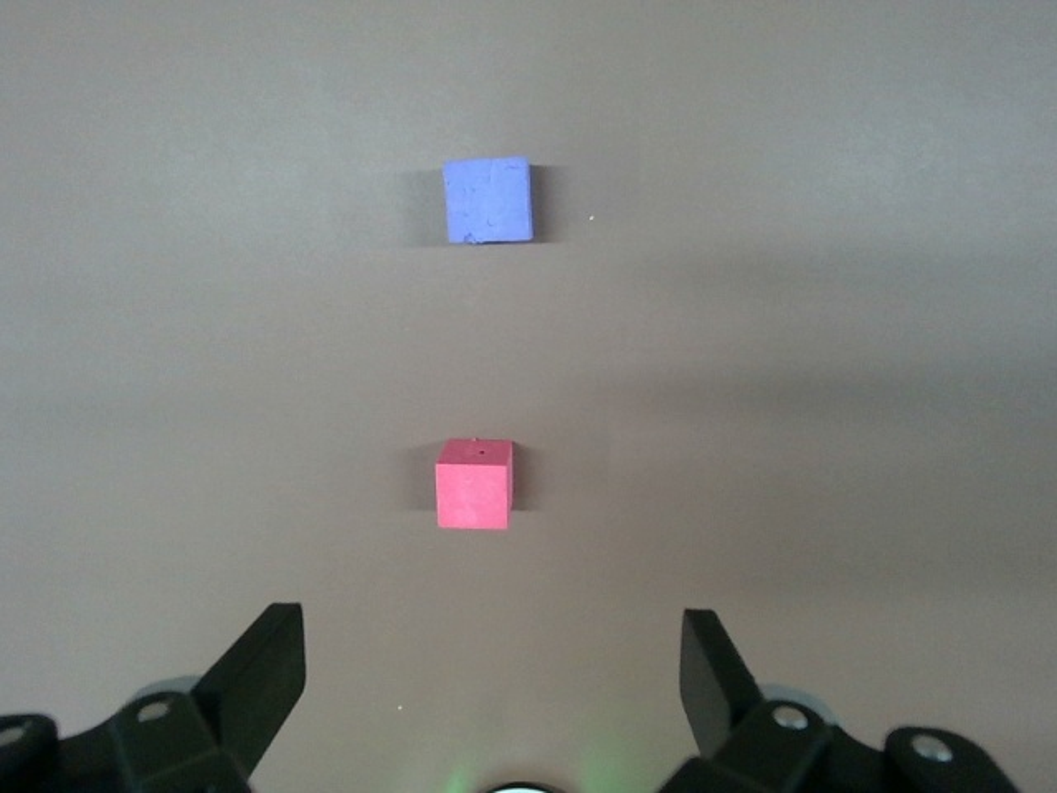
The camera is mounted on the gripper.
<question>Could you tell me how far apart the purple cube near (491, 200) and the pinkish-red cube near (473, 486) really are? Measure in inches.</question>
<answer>9.0</answer>
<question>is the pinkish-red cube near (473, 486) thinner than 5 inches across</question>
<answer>yes</answer>
